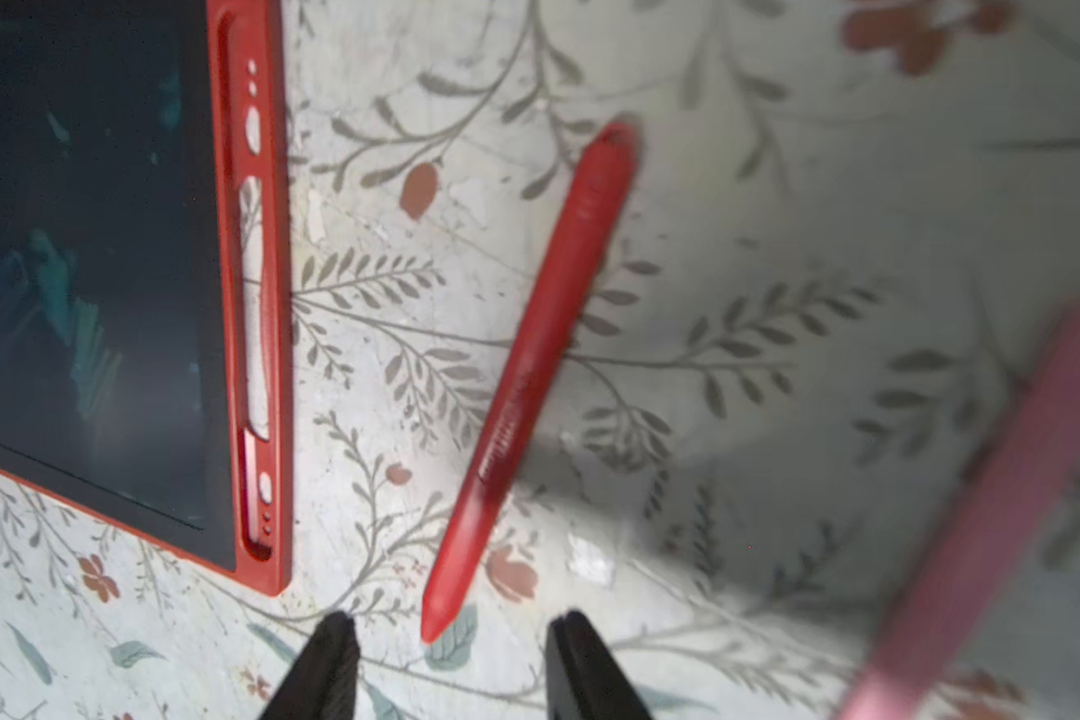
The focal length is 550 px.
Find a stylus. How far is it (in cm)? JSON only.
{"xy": [535, 367], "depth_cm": 10.5}
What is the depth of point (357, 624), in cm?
14.4
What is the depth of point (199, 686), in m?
0.179
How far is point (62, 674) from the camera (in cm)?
21.5
